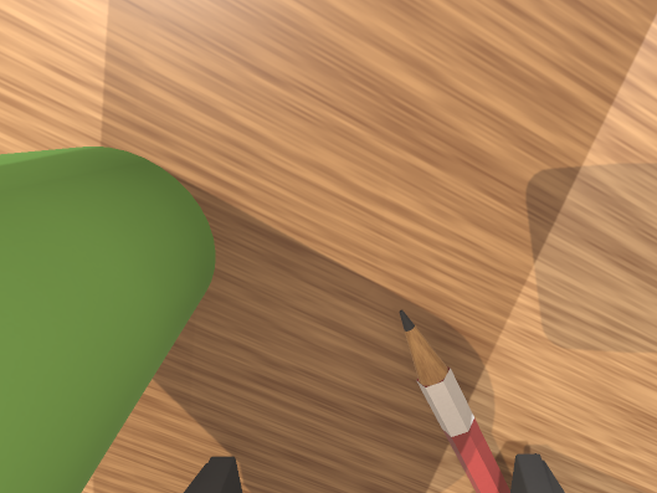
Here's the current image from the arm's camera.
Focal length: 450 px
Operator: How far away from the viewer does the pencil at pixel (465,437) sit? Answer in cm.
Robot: 11.6 centimeters.
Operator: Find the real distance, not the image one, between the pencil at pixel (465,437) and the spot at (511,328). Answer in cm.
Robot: 3.3 centimeters.
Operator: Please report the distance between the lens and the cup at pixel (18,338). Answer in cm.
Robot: 5.6 centimeters.
